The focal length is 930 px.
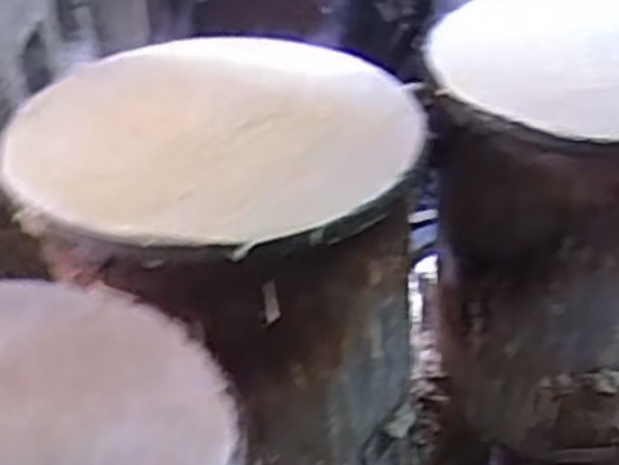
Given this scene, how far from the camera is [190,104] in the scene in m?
0.920

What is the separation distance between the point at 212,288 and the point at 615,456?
0.655m

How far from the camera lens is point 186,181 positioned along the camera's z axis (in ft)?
2.765

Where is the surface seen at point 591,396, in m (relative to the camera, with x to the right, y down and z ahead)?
(0.342, 0.198, 1.085)

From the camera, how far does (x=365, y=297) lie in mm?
880

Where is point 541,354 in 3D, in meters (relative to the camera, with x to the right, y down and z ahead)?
(0.271, 0.141, 1.055)

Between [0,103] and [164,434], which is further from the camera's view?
[0,103]

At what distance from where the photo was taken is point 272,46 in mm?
1024

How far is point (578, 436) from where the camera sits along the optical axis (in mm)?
1133

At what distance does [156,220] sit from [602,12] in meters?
0.658

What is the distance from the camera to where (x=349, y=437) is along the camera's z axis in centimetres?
96.1

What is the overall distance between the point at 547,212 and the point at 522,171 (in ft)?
0.188

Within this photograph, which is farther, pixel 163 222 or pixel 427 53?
pixel 427 53

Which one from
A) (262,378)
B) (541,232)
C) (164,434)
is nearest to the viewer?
(164,434)

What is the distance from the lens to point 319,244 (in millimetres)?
801

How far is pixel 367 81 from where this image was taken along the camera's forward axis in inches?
38.70

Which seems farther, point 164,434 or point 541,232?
point 541,232

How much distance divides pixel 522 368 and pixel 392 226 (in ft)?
1.073

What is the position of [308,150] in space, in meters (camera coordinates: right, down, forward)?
(0.000, -0.075, 0.881)

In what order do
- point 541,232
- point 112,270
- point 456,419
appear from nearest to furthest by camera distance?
point 112,270 → point 541,232 → point 456,419

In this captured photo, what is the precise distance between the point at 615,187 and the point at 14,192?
1.801ft

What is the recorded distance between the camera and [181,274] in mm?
785

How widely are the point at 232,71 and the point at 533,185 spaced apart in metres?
0.322
